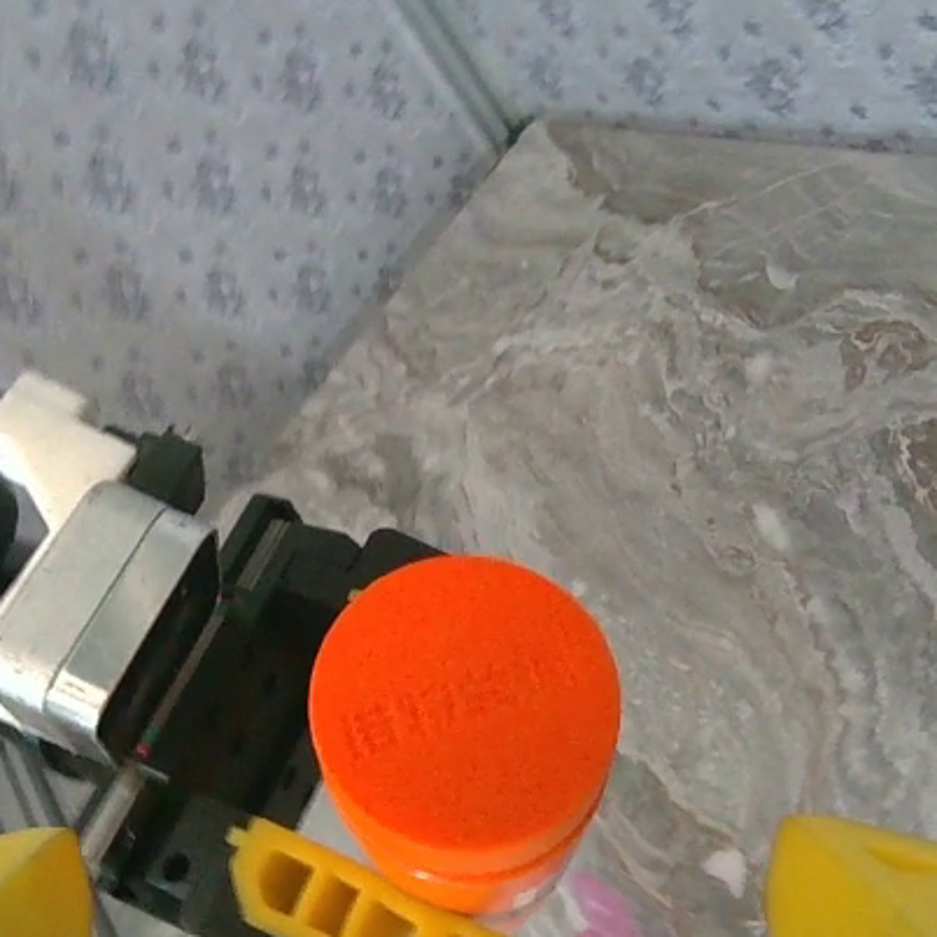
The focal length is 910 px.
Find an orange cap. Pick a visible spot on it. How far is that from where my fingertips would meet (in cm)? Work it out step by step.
Where the fingertips would meet: pixel (428, 865), depth ≈ 9.3 cm
Orange cap: pixel (465, 677), depth ≈ 14.5 cm
Ahead = object depth - fingertip depth = 14.5 - 9.3 = 5.2 cm
Right of the fingertips ≈ 0.6 cm
Down from the fingertips ≈ -1.1 cm
Total distance = √(ahead² + right² + down²) = √(5.2² + 0.6² + (-1.1)²) = 5.3 cm
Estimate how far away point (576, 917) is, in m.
0.44
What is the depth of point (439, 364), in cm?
72.6
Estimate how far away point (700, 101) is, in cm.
67.5
